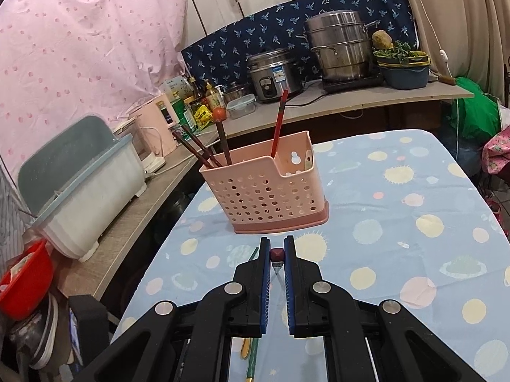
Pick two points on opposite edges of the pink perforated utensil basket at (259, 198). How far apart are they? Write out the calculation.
Actual size ≈ 15.9 cm
Opposite edges: (252, 144), (276, 231)
Size in the image = √((276 - 252)² + (231 - 144)²) = 90 px
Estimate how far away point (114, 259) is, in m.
0.373
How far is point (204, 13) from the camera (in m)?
1.094
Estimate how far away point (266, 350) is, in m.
0.227
